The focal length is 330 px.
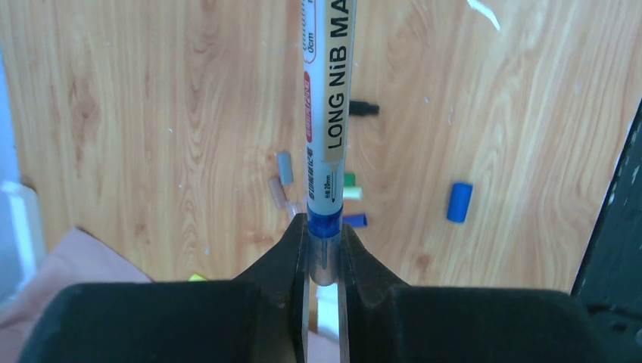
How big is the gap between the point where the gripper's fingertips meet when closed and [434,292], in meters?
0.116

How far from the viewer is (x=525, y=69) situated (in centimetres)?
23.7

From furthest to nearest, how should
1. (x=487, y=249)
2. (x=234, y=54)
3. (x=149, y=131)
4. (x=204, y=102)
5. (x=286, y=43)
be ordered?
1. (x=149, y=131)
2. (x=204, y=102)
3. (x=234, y=54)
4. (x=286, y=43)
5. (x=487, y=249)

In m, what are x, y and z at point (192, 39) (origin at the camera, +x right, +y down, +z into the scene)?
(-0.137, -0.148, 0.331)

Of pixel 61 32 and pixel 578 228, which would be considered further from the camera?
pixel 61 32

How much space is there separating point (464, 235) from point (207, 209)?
10.68 inches

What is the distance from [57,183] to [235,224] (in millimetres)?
301

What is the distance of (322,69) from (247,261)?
0.331 metres

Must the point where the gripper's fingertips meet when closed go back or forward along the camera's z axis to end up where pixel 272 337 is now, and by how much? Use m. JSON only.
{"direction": "back", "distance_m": 0.102}

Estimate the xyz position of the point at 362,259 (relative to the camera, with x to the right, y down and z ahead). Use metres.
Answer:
(0.010, 0.022, 0.095)

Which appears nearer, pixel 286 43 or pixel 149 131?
pixel 286 43

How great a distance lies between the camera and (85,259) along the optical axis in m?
0.461

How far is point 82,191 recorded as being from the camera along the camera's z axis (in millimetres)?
445

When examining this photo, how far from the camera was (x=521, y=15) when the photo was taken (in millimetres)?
231

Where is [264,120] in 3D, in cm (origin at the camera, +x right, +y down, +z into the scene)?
(-6.1, -6.3, 32.2)

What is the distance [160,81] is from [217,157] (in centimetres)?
10.8

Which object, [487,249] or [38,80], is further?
[38,80]

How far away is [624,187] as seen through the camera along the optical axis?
0.231 m

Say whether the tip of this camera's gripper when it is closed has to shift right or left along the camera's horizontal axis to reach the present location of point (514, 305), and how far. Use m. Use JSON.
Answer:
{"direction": "right", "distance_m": 0.020}

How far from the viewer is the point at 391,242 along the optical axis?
303 mm

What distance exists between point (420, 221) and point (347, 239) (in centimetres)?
19.2

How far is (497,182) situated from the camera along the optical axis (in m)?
0.261

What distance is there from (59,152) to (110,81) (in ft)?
0.489

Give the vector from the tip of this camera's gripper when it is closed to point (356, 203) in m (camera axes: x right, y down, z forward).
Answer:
(0.028, -0.001, 0.158)

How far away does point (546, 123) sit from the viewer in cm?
24.0

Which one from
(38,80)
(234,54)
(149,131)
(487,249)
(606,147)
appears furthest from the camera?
(38,80)

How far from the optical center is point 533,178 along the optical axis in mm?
251
